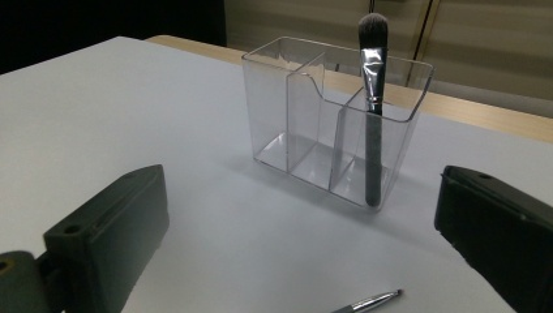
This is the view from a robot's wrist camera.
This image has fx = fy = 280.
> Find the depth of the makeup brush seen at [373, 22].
Approximately 20.1 cm.
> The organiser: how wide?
12.5 cm wide.
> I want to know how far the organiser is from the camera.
It's roughly 20.6 cm from the lens.
